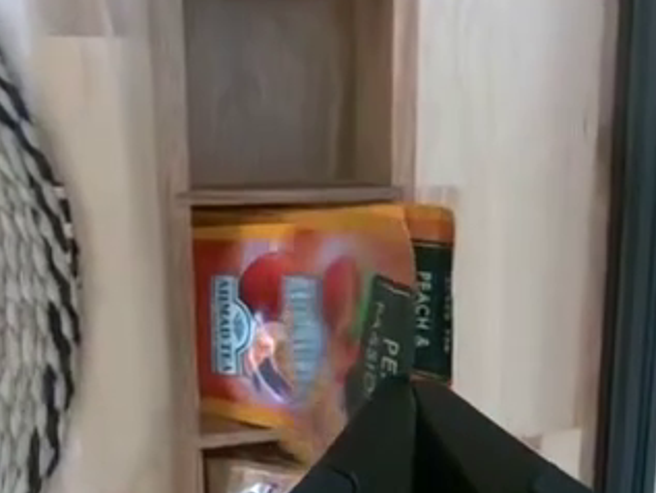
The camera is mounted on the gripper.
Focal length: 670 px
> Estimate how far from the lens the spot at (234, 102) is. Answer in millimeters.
244
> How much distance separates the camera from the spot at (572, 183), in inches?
11.3
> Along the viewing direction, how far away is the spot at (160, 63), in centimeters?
23.6
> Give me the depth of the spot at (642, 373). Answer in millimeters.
295
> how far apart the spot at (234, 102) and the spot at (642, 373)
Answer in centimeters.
21.1
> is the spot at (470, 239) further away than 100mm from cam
Yes.
